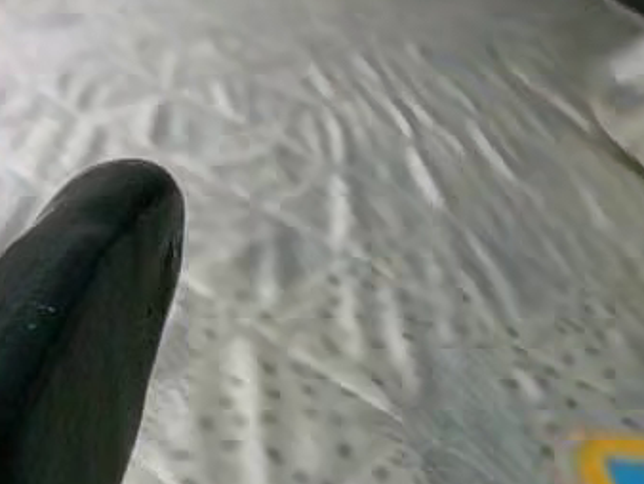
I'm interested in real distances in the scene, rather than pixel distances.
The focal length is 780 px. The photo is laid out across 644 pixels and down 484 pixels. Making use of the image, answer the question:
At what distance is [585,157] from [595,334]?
27.8 centimetres

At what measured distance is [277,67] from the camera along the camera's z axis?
2.557ft

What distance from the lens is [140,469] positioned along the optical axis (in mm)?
341

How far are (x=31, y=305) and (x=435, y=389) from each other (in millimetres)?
351

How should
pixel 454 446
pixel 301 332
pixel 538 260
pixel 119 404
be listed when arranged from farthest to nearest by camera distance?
pixel 538 260, pixel 301 332, pixel 454 446, pixel 119 404

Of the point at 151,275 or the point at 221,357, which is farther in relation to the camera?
the point at 221,357

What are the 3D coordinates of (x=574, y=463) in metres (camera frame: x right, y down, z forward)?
(0.119, 0.104, 0.368)

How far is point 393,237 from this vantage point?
52.7 centimetres

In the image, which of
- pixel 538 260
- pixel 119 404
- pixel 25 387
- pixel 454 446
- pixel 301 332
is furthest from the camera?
pixel 538 260

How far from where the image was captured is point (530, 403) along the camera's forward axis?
40.2 centimetres

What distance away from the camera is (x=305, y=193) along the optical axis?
0.56 metres

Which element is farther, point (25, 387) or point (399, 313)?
point (399, 313)

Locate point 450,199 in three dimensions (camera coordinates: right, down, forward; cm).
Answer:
(9.9, -3.3, 58.7)

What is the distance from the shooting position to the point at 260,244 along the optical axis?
500mm

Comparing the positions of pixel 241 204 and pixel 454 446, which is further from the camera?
pixel 241 204

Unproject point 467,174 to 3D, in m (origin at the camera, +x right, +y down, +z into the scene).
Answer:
(0.120, -0.056, 0.627)

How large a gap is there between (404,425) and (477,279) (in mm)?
144

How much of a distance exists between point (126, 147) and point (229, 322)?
222 mm

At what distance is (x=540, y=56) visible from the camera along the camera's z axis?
941 mm

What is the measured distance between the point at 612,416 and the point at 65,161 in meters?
0.40

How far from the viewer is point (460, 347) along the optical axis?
43.4 cm

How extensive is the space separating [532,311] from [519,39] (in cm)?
61.6

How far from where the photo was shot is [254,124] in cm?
65.6
